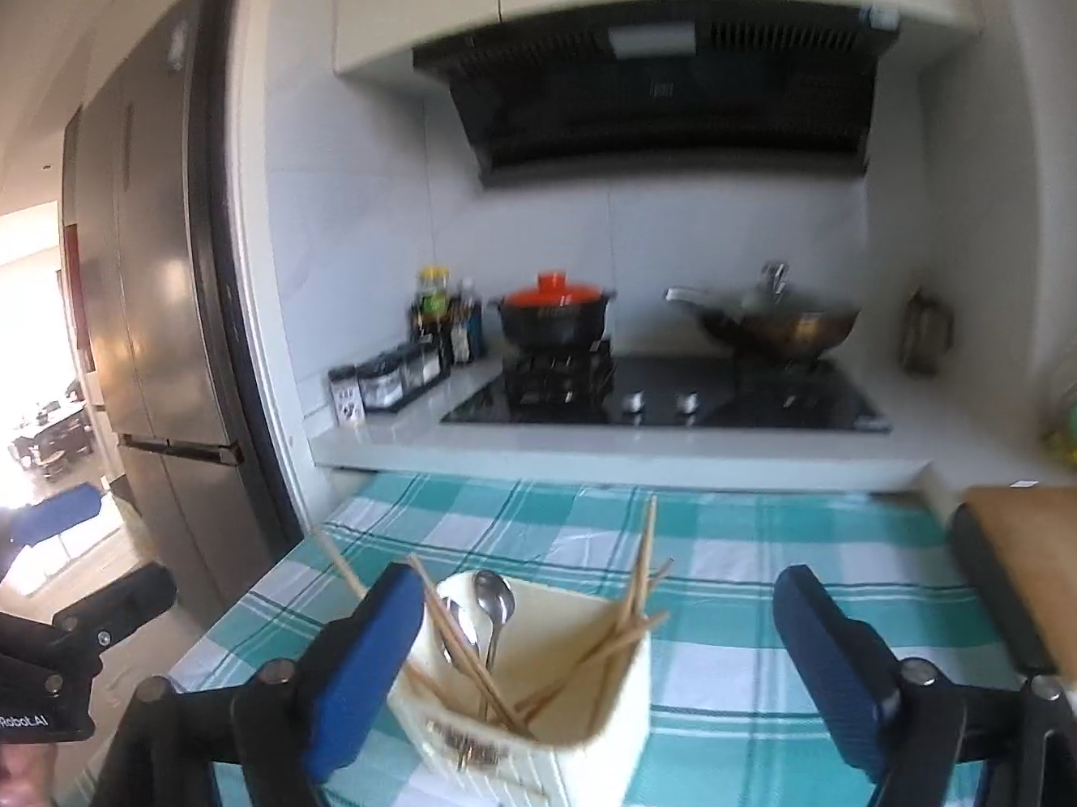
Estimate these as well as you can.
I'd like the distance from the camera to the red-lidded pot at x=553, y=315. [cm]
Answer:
about 89.3 cm
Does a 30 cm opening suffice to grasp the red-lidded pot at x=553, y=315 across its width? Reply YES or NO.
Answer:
YES
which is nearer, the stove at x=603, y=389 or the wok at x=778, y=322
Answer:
the wok
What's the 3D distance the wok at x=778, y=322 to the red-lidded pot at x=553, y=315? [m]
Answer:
about 0.397 m
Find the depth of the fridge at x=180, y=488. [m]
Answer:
about 0.947 m
